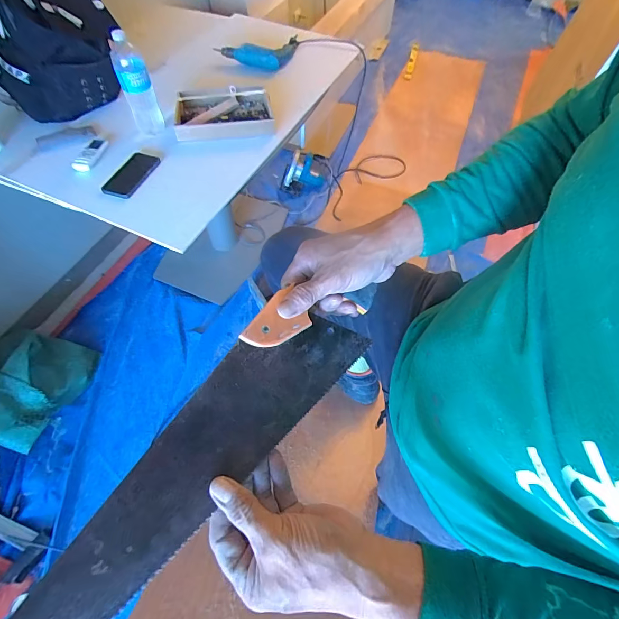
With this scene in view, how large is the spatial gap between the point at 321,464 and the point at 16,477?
1100mm

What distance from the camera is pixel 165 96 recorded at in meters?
1.32

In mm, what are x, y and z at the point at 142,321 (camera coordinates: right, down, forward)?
(-746, 50, 1582)

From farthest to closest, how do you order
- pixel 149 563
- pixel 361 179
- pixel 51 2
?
pixel 361 179 > pixel 51 2 > pixel 149 563

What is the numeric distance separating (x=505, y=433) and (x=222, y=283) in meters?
1.82

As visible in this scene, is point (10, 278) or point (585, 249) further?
point (10, 278)

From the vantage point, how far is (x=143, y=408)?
4.540ft

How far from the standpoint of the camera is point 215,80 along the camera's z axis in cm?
121.0

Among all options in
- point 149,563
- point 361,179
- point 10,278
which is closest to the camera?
point 149,563

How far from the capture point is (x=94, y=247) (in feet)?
5.32

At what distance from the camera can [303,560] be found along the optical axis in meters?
0.26

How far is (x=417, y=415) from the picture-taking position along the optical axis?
41.2 cm

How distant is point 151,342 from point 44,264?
1.890 ft

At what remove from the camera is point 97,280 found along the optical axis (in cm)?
170.8

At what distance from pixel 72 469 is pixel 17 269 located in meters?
0.85

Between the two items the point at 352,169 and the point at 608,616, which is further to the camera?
the point at 352,169

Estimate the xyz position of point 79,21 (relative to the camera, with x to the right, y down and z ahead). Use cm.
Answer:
(-64.1, -80.2, 97.6)

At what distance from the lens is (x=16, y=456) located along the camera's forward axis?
1217 mm

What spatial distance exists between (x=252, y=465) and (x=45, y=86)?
4.052ft

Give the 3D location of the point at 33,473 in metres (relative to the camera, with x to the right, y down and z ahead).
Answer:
(-0.952, 0.566, 1.225)

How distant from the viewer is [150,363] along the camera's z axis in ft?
4.80

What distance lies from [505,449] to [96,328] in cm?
173.0
